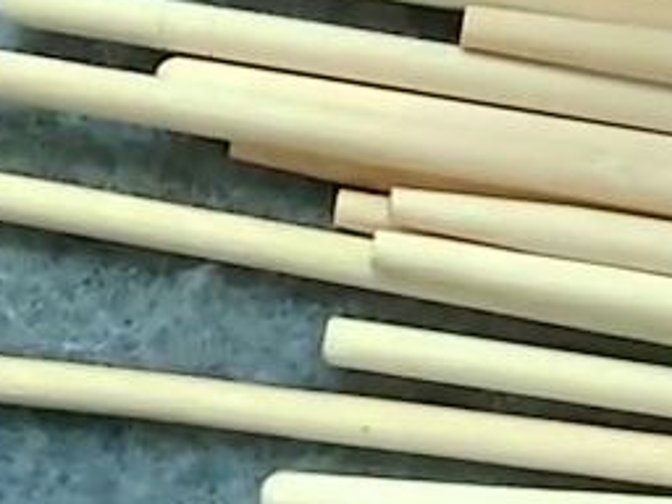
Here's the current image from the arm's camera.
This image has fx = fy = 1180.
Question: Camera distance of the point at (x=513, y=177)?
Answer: 0.130 meters

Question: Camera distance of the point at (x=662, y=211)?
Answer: 0.133 meters

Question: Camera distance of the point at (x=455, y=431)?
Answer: 0.133 meters

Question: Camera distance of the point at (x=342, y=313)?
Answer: 0.138 meters

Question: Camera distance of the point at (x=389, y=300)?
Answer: 0.138 meters

